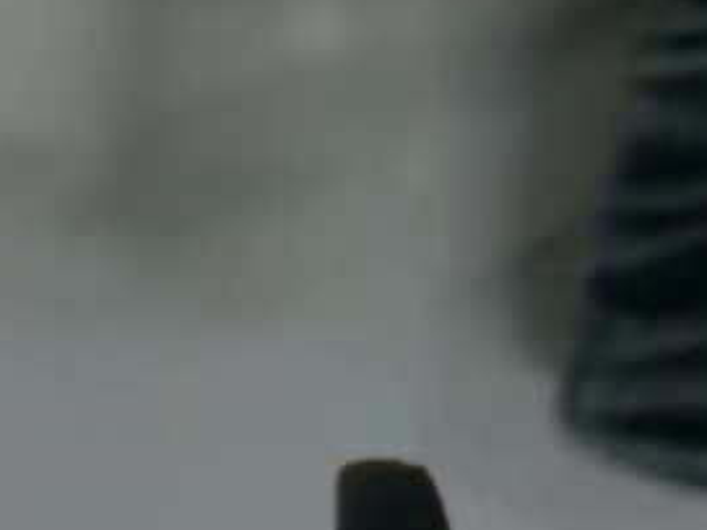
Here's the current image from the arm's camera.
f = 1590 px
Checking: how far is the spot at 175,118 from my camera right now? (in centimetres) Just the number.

12.3

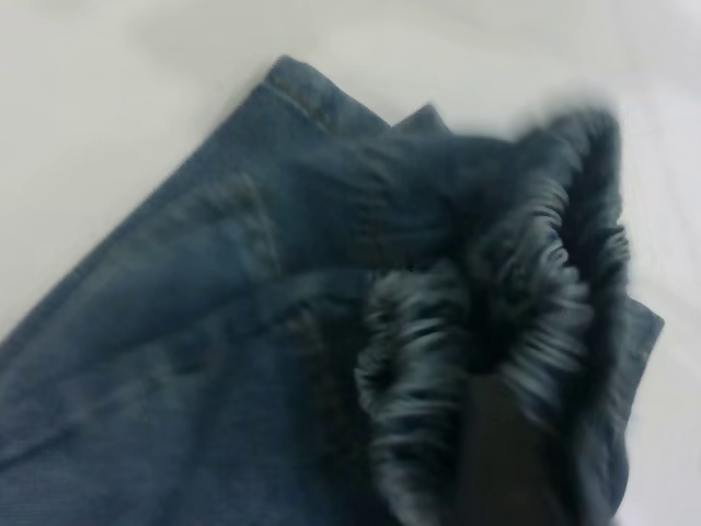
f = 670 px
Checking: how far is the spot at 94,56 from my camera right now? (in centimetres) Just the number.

24.8

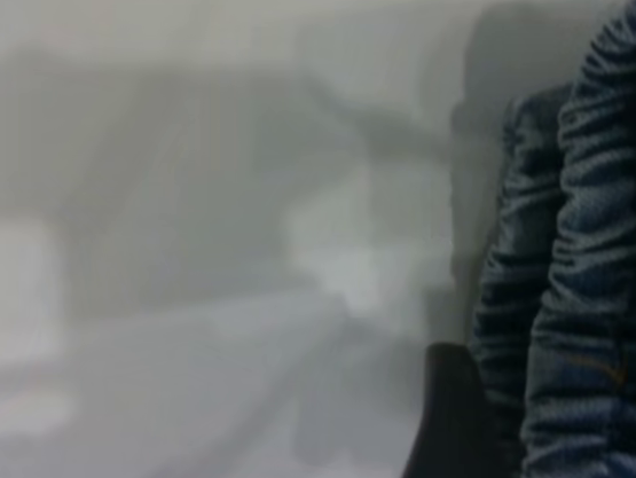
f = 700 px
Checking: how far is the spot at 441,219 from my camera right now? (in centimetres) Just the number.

17.4

